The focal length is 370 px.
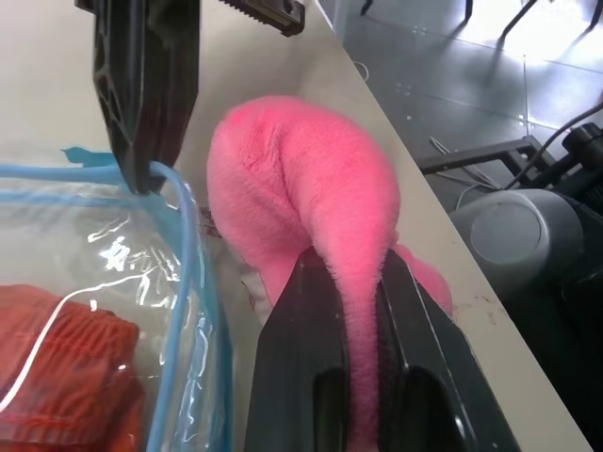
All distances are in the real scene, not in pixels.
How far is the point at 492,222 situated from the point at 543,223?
0.128ft

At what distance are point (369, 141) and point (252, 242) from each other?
37mm

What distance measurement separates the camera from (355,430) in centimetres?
6.0

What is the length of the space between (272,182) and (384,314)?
3.8 cm

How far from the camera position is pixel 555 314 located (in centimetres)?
29.4

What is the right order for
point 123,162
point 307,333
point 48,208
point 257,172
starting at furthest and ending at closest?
point 48,208 > point 123,162 > point 257,172 > point 307,333

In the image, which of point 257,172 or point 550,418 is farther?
point 550,418

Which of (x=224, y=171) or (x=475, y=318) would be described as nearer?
(x=224, y=171)

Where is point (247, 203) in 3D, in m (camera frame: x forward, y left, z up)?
(0.086, 0.012, 0.005)

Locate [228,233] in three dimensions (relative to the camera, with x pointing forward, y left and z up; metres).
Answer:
(0.093, 0.018, -0.001)

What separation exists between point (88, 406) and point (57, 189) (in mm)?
106

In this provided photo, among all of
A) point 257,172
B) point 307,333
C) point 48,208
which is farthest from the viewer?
point 48,208

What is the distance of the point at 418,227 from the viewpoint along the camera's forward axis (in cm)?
17.2

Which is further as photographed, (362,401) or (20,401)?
(20,401)

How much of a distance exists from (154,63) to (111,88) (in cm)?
1.4

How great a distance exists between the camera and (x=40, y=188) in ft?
0.55

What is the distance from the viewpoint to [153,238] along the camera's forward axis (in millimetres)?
153

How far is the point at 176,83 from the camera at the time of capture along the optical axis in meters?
0.11

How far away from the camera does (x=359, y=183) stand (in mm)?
73

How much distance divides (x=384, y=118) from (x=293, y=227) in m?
0.15

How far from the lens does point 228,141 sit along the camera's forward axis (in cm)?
8.5

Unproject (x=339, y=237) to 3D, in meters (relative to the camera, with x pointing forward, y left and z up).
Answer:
(0.069, -0.007, -0.002)

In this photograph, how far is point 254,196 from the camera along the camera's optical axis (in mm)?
85
